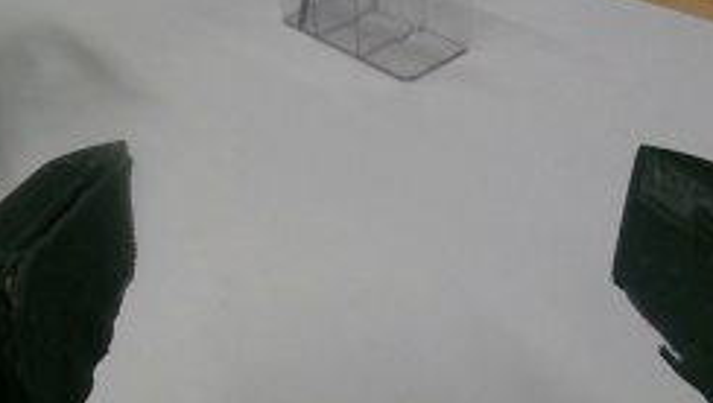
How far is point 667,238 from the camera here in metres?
0.084

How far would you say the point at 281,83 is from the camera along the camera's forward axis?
0.382 meters

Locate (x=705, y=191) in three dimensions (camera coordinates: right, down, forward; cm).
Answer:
(4.0, -0.1, 7.6)

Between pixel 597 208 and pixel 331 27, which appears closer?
pixel 597 208

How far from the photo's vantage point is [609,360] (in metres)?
0.234

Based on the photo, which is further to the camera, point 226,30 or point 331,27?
point 226,30

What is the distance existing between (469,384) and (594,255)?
84mm

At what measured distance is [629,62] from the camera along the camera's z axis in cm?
38.5

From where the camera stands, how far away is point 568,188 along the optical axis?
30.3 cm

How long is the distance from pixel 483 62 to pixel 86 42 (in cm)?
27.5

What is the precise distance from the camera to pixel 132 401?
224mm

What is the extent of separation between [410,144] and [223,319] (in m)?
0.137

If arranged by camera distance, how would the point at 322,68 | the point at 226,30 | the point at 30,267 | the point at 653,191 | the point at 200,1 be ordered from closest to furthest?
the point at 30,267
the point at 653,191
the point at 322,68
the point at 226,30
the point at 200,1

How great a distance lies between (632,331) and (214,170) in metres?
0.199

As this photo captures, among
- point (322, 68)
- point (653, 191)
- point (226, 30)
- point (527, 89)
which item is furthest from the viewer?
point (226, 30)

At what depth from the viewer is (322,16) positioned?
40.3 centimetres

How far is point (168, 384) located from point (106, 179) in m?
0.173

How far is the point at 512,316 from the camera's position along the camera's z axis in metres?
0.249

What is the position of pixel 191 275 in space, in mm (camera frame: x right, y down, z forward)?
(-70, 31, 267)

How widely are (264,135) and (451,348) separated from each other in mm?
159

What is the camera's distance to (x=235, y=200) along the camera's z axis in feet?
0.995

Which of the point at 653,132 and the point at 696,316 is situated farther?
the point at 653,132

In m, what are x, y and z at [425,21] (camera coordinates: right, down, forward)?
(0.038, -0.101, 0.353)
